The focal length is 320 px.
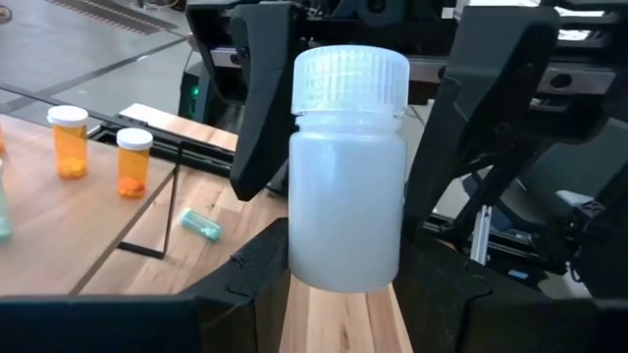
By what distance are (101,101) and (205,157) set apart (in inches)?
86.16

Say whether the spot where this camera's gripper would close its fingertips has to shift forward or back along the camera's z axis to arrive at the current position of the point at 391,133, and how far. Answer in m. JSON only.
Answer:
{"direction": "back", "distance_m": 0.024}

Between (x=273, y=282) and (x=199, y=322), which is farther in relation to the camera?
(x=273, y=282)

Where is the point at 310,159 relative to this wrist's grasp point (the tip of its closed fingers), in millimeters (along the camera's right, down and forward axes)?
(-12, -24, -26)

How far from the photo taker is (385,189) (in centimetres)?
8.4

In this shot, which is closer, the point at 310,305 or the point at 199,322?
the point at 199,322

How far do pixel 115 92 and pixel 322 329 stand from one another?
271.2 cm

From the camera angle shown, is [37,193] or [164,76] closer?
[37,193]

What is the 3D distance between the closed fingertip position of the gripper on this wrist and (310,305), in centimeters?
35.9

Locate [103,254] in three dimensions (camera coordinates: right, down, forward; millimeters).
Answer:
(-160, 57, 236)

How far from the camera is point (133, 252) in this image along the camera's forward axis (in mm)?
413

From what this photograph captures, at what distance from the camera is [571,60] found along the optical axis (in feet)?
0.420

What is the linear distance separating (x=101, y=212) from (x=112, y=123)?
16.35 inches

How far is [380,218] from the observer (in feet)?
0.278

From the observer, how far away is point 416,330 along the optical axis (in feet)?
0.267

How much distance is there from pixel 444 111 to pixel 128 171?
0.897 feet

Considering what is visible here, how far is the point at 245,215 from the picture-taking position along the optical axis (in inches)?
21.40

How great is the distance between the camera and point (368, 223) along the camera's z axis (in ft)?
0.275

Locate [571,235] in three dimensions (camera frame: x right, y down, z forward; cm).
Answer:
(55.2, 12.3, 67.9)

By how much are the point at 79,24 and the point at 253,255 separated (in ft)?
14.696

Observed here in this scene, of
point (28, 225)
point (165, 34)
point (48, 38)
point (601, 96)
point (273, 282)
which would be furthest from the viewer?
point (165, 34)

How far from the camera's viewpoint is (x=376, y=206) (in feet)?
0.275

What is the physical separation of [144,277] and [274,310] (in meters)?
0.389

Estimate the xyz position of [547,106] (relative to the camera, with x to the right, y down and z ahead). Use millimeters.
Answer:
(101, -32, 138)

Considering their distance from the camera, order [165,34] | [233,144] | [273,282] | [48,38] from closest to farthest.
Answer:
1. [273,282]
2. [233,144]
3. [48,38]
4. [165,34]

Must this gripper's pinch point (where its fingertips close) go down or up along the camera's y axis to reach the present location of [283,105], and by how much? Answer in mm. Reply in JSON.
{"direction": "up", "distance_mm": 48}

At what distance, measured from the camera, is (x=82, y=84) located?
238.6 cm
